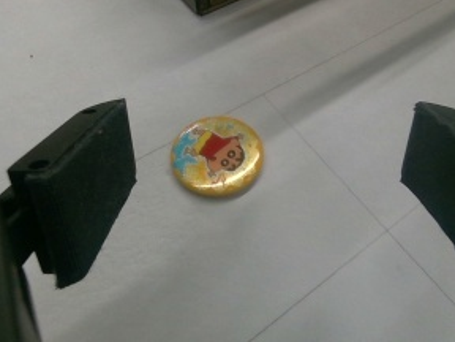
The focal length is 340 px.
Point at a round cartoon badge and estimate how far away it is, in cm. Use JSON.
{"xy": [217, 148], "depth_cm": 16.3}
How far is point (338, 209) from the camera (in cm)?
15.5
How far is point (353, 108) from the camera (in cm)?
18.5
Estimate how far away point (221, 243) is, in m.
0.145
